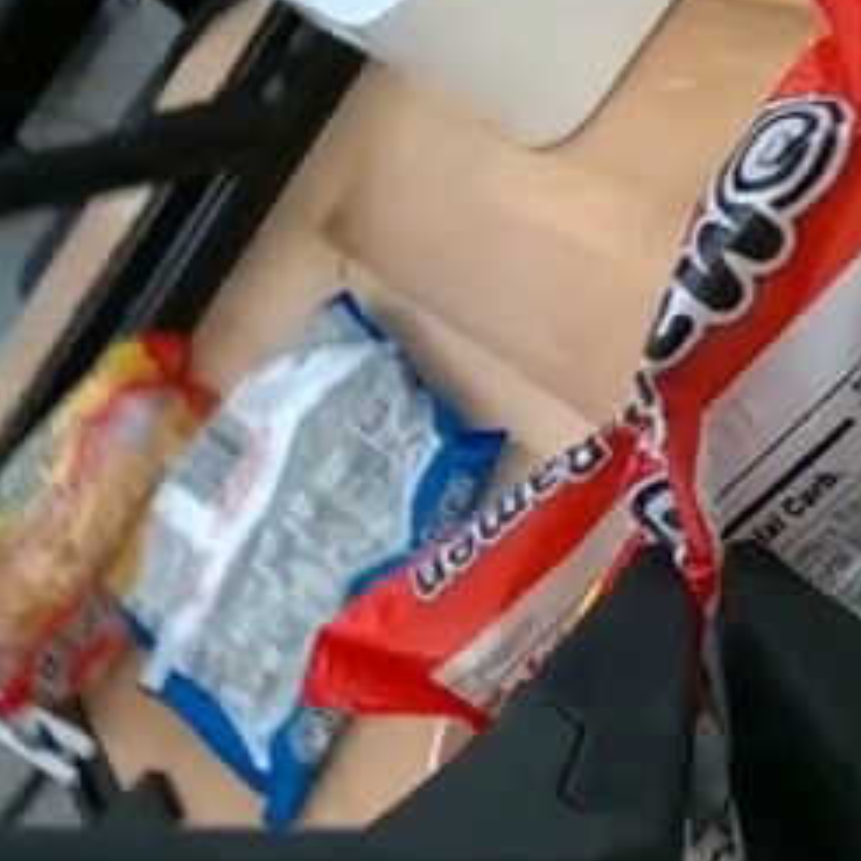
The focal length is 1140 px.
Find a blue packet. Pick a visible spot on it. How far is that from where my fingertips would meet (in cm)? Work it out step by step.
Where the fingertips would meet: at (713, 588), depth ≈ 10.9 cm
Blue packet: at (337, 467), depth ≈ 34.4 cm
Ahead = object depth - fingertip depth = 34.4 - 10.9 = 23.5 cm
Right of the fingertips ≈ -9.0 cm
Down from the fingertips ≈ 0.3 cm
Total distance = sqrt(ahead^2 + right^2 + down^2) = sqrt(23.5^2 + (-9.0)^2 + 0.3^2) = 25.2 cm
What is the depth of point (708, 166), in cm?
33.3
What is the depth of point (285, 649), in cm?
33.3
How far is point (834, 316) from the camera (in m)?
0.099
